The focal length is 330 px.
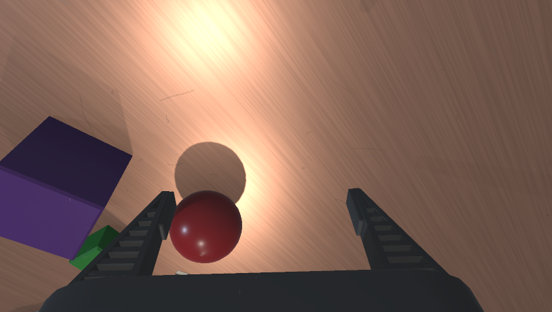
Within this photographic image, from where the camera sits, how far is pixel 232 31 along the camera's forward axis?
158 mm

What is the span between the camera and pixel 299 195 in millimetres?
219

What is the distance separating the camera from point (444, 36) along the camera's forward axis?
16.4 centimetres

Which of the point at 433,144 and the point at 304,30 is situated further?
the point at 433,144

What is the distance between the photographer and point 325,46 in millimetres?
164

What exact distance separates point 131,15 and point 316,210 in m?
0.157

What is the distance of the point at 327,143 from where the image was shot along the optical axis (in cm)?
19.7

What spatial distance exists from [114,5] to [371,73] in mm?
126

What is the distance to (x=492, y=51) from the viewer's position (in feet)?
0.557

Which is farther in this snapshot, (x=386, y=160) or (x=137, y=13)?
(x=386, y=160)

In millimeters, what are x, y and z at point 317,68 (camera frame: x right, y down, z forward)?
(21, -45, 170)

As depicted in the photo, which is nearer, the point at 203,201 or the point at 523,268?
the point at 203,201

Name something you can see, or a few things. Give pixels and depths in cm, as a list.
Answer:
- block [57,187]: 15.0 cm
- ball [206,227]: 18.0 cm

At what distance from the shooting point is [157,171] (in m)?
0.203

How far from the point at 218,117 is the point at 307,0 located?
0.246 ft

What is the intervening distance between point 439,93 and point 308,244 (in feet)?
0.443

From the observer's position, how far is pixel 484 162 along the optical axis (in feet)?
0.691

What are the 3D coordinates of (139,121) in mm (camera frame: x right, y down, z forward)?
(-75, -19, 183)
